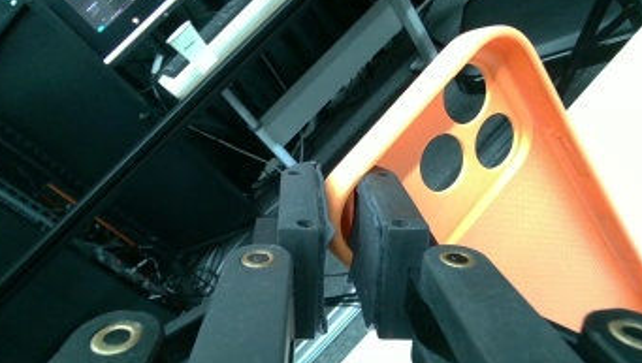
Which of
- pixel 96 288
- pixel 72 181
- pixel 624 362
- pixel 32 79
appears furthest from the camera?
pixel 72 181

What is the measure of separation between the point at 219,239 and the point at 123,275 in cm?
39.3

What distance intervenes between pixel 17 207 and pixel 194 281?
68.3 cm

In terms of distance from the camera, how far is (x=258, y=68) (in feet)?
5.591

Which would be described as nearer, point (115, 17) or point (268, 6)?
point (268, 6)

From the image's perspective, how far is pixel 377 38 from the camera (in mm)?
1632

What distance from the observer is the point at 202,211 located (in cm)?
159.5

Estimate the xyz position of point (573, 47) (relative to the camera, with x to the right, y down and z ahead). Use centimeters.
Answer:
(44.5, -23.5, 73.8)

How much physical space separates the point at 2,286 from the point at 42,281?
318mm

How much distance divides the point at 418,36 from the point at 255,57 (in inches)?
37.99

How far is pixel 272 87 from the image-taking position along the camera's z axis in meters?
1.753

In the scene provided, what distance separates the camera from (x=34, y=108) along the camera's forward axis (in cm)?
129.2

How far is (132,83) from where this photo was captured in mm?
1307

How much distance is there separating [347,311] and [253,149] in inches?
35.52

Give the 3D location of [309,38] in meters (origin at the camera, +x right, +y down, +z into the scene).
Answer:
(-0.052, -0.647, 1.879)

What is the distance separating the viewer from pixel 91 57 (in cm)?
118.9

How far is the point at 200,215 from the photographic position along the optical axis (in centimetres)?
161.0

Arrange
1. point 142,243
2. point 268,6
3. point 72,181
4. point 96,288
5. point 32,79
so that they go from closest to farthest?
1. point 268,6
2. point 96,288
3. point 32,79
4. point 72,181
5. point 142,243

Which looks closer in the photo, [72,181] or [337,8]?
[72,181]

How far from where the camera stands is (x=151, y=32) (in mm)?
1319

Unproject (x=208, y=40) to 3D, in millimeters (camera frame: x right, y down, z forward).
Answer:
(-317, -395, 1153)

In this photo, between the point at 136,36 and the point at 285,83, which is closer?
the point at 136,36

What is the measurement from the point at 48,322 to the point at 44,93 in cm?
69.9
